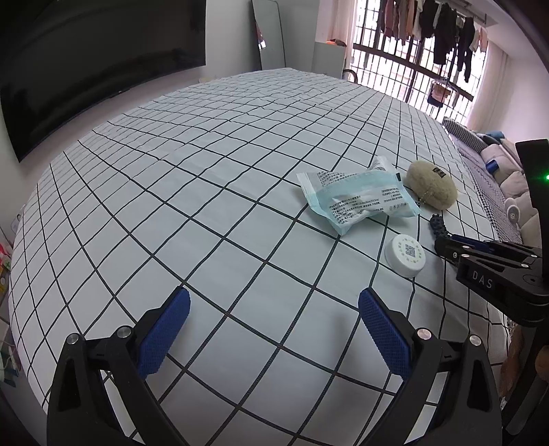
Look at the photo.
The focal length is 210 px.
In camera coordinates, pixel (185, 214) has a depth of 18 centimeters.
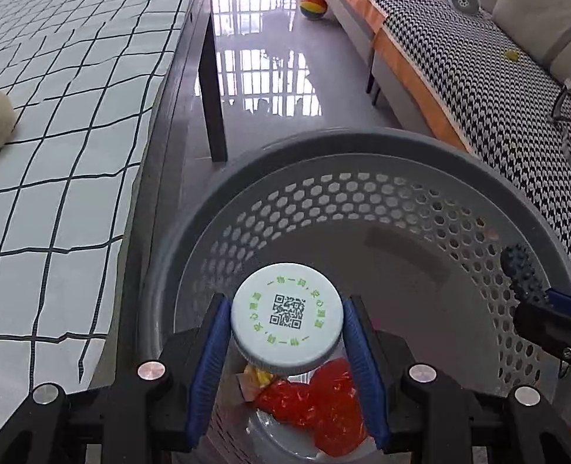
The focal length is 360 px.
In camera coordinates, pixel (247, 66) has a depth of 158 centimeters.
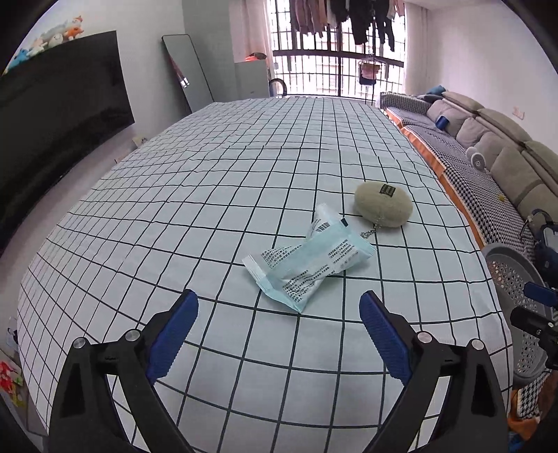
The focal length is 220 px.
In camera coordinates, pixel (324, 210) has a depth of 21 centimeters.
